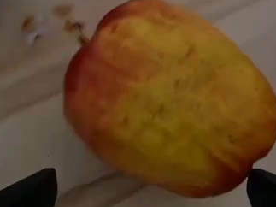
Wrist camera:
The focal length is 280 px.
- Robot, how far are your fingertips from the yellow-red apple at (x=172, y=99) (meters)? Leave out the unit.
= 0.035
